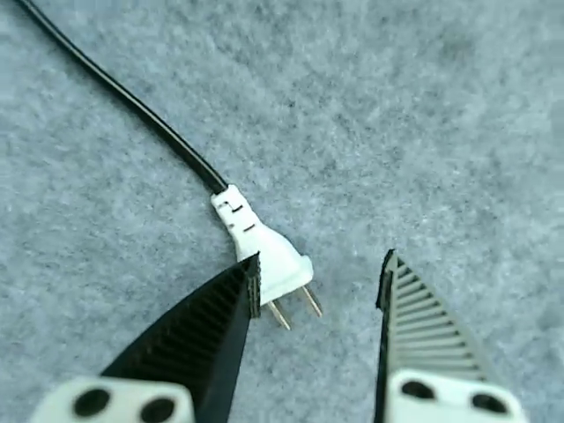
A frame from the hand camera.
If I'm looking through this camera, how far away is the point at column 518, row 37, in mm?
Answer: Close to 114 mm.
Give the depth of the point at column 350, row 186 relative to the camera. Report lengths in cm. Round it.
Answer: That's 13 cm.
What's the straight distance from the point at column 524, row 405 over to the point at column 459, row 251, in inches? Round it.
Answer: Approximately 3 in.
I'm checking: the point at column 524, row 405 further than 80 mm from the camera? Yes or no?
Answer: Yes.
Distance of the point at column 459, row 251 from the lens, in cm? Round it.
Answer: I'd estimate 14 cm.
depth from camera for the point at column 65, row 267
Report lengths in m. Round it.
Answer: I'd say 0.14 m.
